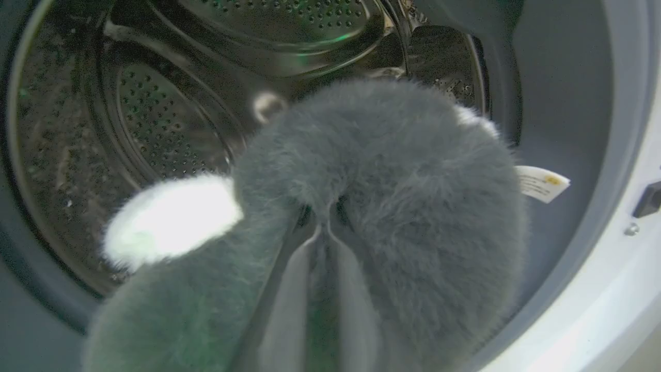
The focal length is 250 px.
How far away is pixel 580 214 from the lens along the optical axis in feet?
0.429

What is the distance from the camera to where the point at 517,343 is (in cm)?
18.1

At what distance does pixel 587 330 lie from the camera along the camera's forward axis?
18.1 cm
